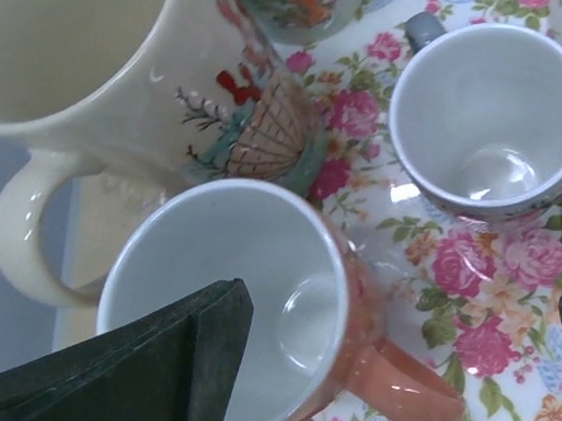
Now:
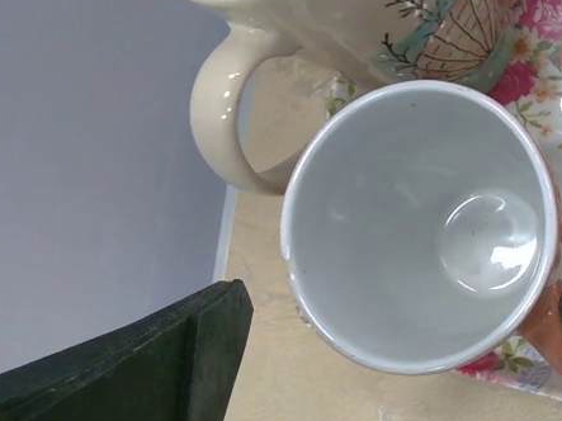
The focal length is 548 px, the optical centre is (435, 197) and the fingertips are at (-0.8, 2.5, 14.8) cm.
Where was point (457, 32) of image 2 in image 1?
[261, 138]
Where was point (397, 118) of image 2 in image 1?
[201, 218]
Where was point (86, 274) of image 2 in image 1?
out of view
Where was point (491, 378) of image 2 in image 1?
out of view
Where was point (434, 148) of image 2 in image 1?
[252, 243]
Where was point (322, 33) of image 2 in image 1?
[127, 151]
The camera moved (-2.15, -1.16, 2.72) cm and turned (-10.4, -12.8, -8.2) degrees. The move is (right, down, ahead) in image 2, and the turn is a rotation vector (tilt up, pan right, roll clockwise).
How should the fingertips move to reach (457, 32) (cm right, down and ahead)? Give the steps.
Match in image 1: (261, 138)
Lens distortion: small
Corrected for the turn = (261, 138) rotated by (10.4, 12.8, 8.2) degrees = (402, 23)
Shift in x = 402 − 457 = -55 px
Pixels from centre = 402 − 435 = -33 px
Depth = (focal length × move right − pixels from centre × move ahead) ÷ shift = (548 × (-2.15) − (-33) × 2.72) ÷ (-55) = (-1178.2 − (-89.76)) ÷ (-55) = -1088.44 ÷ (-55) = 19.8 cm
Right of the camera = (x − centre x) × depth ÷ focal length = (457 − 435) × 19.8 ÷ 548 = 0.8 cm
Down from the camera = (y − centre y) × depth ÷ focal length = (32 − 197) × 19.8 ÷ 548 = -6.0 cm
From the fingertips = (right, down, depth) − fingertips = (0.8, -6.0, 19.8) − (-0.8, 2.5, 14.8) = (1.6, -8.5, 5.0) cm
If I closed now, would that point be between the fingertips? no
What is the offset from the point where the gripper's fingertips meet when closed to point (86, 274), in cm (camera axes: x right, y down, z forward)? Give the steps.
Match in image 1: out of view, so can't triangulate
Depth ≈ 26.3 cm
Right of the camera ≈ -17.0 cm
Down from the camera ≈ 3.7 cm
From the fingertips = (right, down, depth) − fingertips = (-17.0, 3.7, 26.3) − (-0.8, 2.5, 14.8) = (-16.2, 1.2, 11.5) cm
If I closed now, would that point be between the fingertips? no
